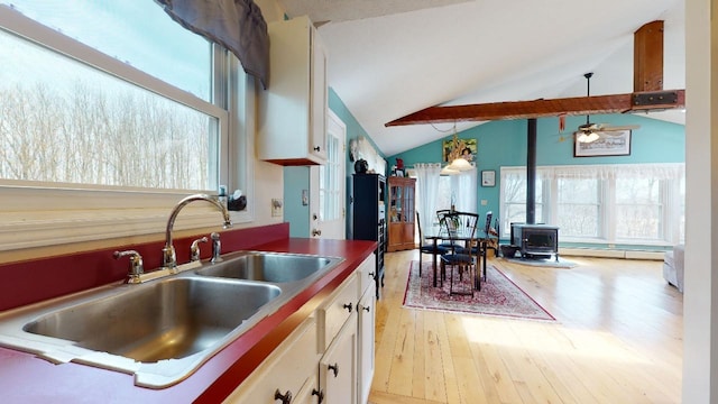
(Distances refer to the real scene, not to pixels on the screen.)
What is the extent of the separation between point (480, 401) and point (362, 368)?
785 mm

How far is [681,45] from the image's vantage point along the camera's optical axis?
3.40m

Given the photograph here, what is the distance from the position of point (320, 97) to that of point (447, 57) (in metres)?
1.91

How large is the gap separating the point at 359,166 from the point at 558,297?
9.20ft

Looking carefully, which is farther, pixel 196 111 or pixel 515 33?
pixel 515 33

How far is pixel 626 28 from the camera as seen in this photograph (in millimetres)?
3111

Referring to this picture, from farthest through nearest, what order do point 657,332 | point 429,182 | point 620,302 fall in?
point 429,182, point 620,302, point 657,332

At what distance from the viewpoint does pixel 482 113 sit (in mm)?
4164

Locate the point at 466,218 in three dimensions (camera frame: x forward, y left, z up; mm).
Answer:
(6047, -2350, -357)

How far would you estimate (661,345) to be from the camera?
216cm

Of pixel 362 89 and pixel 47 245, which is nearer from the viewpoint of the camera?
pixel 47 245

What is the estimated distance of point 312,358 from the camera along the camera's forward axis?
738 mm

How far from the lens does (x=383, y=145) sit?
579 centimetres

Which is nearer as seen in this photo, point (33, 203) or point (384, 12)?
point (33, 203)

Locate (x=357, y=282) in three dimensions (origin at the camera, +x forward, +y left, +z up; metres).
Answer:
(1.21, 0.01, -0.35)

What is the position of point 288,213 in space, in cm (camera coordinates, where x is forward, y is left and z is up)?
(184, 47, -8)

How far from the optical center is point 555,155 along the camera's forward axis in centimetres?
576

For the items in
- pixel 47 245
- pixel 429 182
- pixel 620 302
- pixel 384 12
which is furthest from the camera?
pixel 429 182

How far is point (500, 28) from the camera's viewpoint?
99.7 inches

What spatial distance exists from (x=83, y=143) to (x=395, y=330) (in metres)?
2.30

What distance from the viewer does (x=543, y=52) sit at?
3.31 m

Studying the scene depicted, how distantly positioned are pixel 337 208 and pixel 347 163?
28.3 inches

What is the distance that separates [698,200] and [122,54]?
7.20 feet
